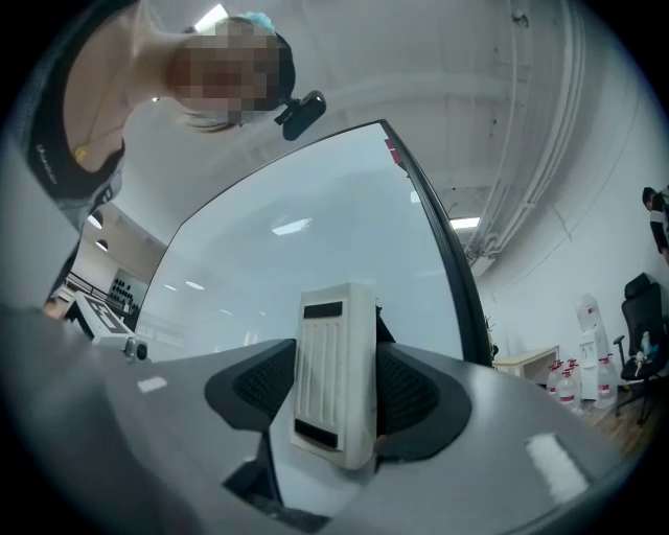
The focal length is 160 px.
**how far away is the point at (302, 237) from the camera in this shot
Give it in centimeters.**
Depth: 23 cm.

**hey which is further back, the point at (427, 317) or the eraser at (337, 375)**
Probably the point at (427, 317).

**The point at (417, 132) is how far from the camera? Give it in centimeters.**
It's about 142 cm away.

